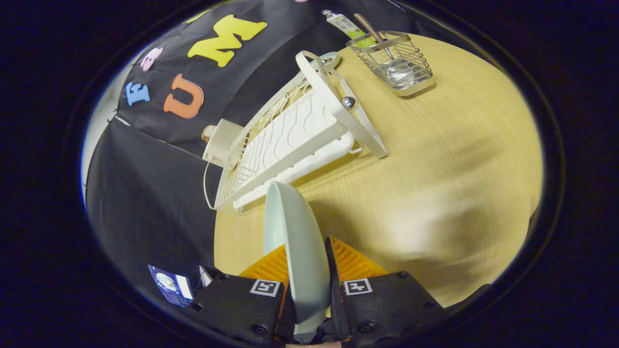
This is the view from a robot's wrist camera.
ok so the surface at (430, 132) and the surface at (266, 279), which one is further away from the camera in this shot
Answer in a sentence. Between the surface at (430, 132) and the surface at (266, 279), the one lying at greater depth is the surface at (430, 132).
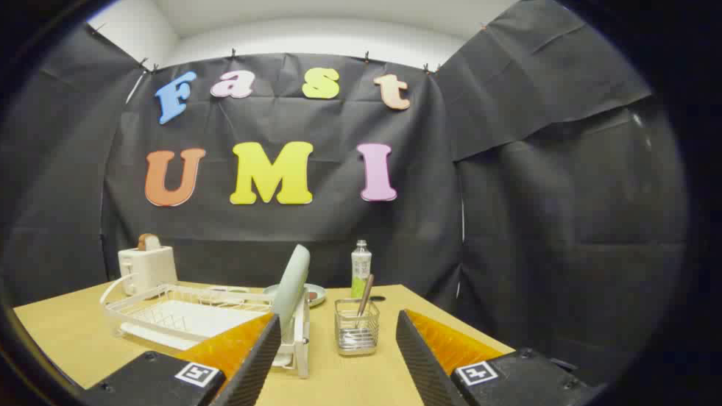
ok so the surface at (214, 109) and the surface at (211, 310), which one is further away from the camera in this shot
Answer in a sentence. Between the surface at (214, 109) and the surface at (211, 310), the one lying at greater depth is the surface at (214, 109).
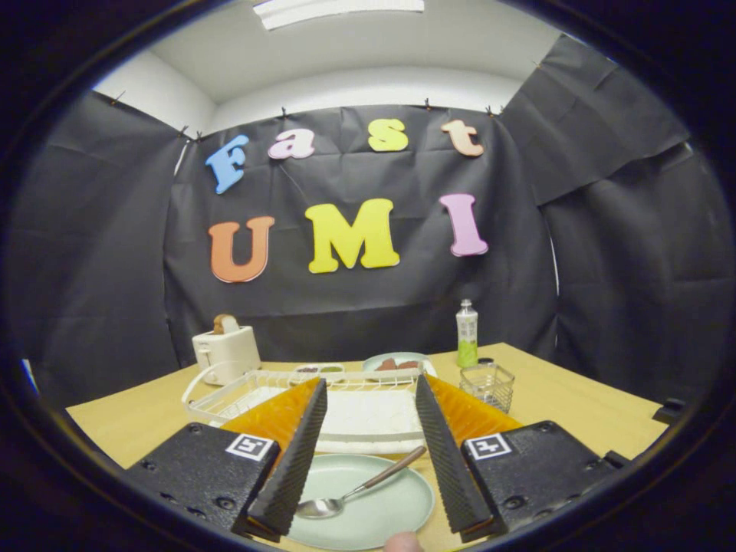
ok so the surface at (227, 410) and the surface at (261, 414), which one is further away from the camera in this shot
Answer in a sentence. Between the surface at (227, 410) and the surface at (261, 414), the one lying at greater depth is the surface at (227, 410).
